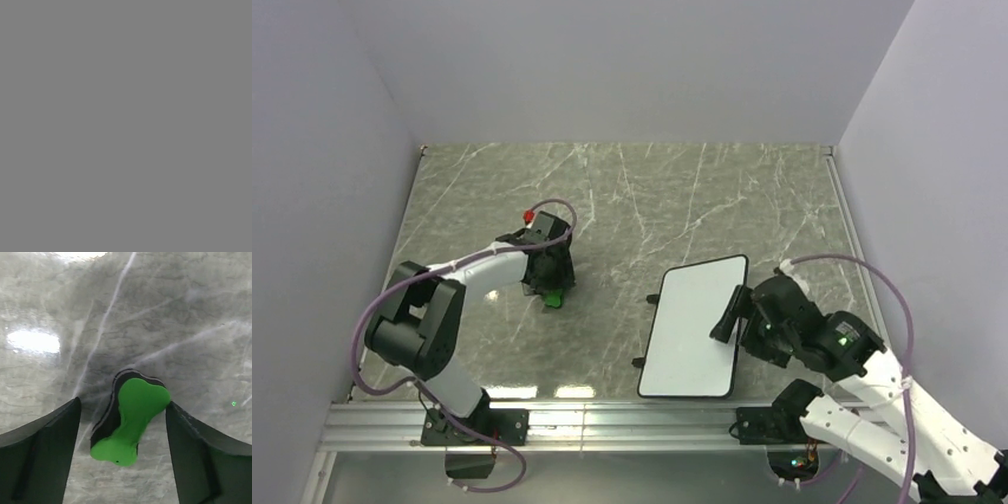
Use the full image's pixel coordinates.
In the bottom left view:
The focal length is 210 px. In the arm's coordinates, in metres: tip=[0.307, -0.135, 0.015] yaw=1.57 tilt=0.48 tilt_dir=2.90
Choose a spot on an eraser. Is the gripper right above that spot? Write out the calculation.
Eraser: at (129, 411)
Going straight down, the gripper lands at: (123, 404)
Error right in the image ≈ 0.003 m
Error up in the image ≈ 0.003 m
Image right, in the arm's axes = (cos(yaw), sin(yaw)) = (cos(1.57), sin(1.57)) = (0.001, 1.000)
Image up, in the arm's axes = (-sin(yaw), cos(yaw)) = (-1.000, 0.001)
Move = error right × image right + error up × image up = 0.003 × (0.001, 1.000) + 0.003 × (-1.000, 0.001) = (-0.003, 0.003) m
Target = tip + move = (0.307, -0.135) + (-0.003, 0.003) = (0.304, -0.132) m
Distance to move = √((-0.003)² + 0.003²) = 0.004 m
Lined up (within 0.02 m)? 0.004 < 0.02, so yes
